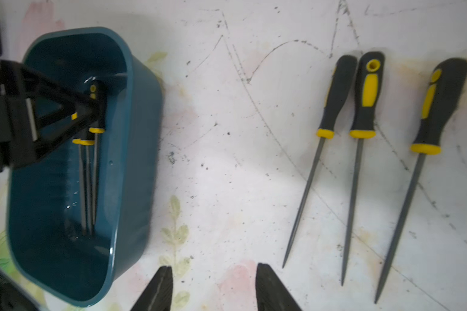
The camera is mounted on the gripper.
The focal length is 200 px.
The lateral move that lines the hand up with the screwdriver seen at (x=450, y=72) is 16.1 cm right.
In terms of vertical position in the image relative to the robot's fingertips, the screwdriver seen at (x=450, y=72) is further up.
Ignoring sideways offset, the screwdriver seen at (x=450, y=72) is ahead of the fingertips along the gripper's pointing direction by 8.6 cm.
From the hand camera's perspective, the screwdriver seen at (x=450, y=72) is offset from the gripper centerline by 7.7 cm up.
